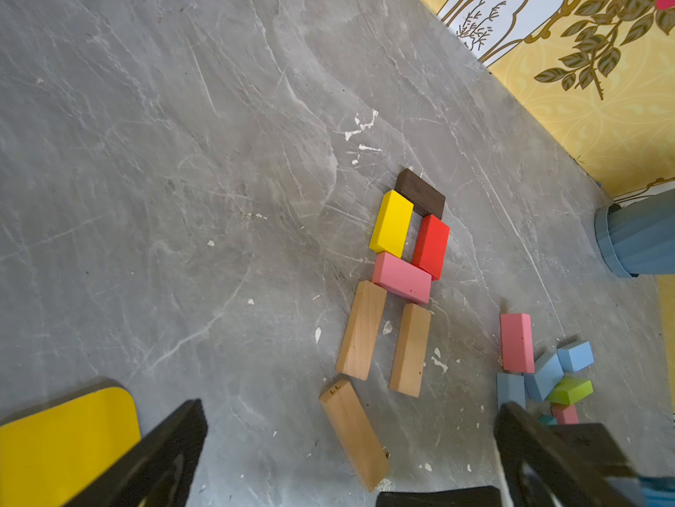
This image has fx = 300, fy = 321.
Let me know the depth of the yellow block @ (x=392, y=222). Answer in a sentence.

In camera coordinates, the yellow block @ (x=392, y=222) has a depth of 292 mm.

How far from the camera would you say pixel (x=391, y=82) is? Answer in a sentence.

By my estimate, pixel (x=391, y=82) is 352 mm from the camera.

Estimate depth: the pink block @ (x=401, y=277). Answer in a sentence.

The range from the camera to the pink block @ (x=401, y=277) is 285 mm.

